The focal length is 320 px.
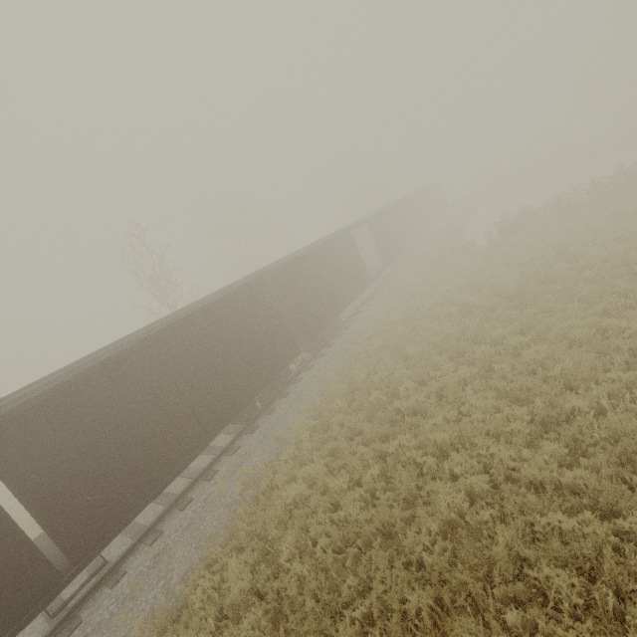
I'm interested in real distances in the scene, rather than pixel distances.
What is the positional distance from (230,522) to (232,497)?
74 cm

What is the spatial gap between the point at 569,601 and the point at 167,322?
10.2m

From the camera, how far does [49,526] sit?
6.57m

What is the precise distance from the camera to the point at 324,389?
1262 cm

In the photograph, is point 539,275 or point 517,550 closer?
point 517,550

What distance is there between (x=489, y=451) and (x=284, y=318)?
8979mm

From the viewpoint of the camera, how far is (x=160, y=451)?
8555mm

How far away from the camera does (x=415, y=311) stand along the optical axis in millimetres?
15680

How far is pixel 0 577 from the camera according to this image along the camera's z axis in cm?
592

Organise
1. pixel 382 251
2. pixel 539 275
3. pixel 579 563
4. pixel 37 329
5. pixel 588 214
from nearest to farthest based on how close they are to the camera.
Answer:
pixel 579 563 < pixel 539 275 < pixel 588 214 < pixel 382 251 < pixel 37 329

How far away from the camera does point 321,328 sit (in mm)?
15297

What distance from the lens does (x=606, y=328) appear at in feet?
28.0

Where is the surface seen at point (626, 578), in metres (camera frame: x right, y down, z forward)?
(3.69, 3.12, 3.82)

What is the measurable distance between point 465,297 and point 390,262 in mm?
9920

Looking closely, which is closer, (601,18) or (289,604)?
(289,604)

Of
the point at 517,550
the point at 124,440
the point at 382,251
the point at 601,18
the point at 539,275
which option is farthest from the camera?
the point at 601,18

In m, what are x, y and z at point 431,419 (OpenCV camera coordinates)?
(2.78, 2.49, 7.84)

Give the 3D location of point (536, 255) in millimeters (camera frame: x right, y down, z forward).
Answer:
(10611, -3070, 15469)

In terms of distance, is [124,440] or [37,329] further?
[37,329]

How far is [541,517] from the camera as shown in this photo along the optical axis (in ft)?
17.0

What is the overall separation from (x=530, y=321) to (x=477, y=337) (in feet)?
6.09

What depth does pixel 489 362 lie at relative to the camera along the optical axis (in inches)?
391
